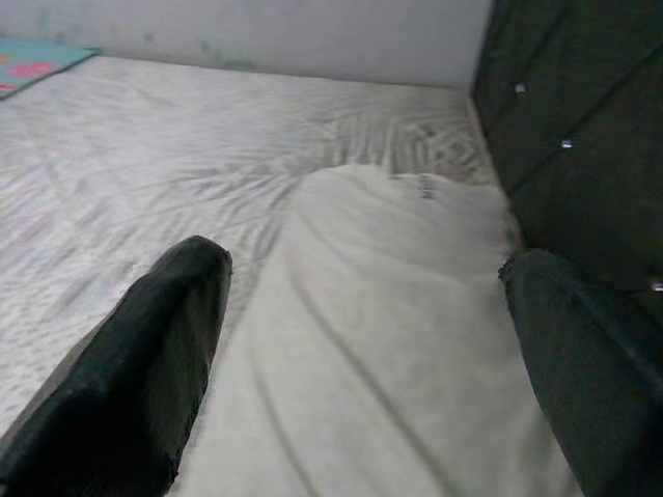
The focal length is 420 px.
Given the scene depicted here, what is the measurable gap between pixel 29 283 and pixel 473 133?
96.7cm

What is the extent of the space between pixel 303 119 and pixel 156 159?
1.246 feet

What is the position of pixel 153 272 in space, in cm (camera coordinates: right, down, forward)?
(-3.3, 0.4, 7.7)

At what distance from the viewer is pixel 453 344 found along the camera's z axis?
1.174 ft

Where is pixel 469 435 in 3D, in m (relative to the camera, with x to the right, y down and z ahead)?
(0.098, 0.133, 0.301)

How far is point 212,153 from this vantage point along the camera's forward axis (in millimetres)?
932

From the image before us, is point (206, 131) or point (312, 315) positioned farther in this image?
point (206, 131)

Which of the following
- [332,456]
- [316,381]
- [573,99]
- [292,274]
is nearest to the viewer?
[332,456]

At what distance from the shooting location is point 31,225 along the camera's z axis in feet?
2.350

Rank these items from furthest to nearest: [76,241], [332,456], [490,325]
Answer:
[76,241] → [490,325] → [332,456]

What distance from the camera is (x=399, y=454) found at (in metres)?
0.288

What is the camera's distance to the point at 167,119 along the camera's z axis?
1.061 meters

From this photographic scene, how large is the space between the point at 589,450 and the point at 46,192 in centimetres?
94.1

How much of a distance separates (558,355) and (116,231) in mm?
750

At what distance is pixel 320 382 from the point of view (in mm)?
335

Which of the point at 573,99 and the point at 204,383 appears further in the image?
the point at 573,99

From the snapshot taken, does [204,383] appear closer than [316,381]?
Yes

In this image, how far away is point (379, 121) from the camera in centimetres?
108.8

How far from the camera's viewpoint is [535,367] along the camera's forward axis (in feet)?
0.294

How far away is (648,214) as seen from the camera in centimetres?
41.9

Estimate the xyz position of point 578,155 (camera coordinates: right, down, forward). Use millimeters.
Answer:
(336, -127, 570)

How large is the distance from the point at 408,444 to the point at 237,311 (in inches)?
13.88
